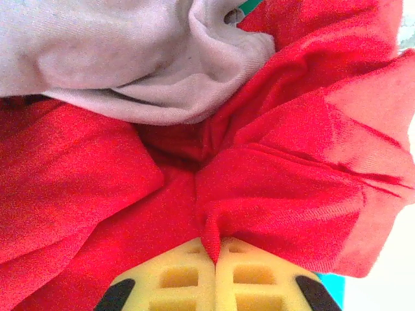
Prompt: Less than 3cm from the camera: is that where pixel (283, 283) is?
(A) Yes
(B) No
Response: (B) No

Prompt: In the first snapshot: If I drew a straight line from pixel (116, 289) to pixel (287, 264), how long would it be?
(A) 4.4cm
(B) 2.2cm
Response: (A) 4.4cm

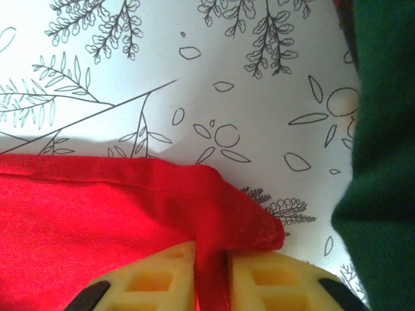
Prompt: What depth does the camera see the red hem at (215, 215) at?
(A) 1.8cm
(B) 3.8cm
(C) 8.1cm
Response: (C) 8.1cm

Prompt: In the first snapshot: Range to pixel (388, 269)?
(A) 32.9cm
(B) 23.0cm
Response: (B) 23.0cm

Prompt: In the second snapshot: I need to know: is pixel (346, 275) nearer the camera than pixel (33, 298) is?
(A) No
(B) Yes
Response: (B) Yes

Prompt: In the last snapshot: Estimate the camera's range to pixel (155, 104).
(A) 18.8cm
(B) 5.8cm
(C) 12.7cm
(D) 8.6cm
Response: (D) 8.6cm

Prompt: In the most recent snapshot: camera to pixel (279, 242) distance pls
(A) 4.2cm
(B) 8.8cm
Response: (B) 8.8cm

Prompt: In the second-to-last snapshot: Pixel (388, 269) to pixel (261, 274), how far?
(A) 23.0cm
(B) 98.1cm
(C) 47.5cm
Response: (A) 23.0cm

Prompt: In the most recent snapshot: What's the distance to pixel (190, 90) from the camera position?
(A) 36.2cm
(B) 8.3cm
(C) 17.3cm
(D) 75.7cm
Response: (B) 8.3cm

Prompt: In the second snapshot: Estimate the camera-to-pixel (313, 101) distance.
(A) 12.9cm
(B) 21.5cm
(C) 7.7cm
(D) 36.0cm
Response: (C) 7.7cm

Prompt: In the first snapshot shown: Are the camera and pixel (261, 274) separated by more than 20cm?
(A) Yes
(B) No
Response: (B) No

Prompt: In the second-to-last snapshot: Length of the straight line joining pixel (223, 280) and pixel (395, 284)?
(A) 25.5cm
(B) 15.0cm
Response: (A) 25.5cm

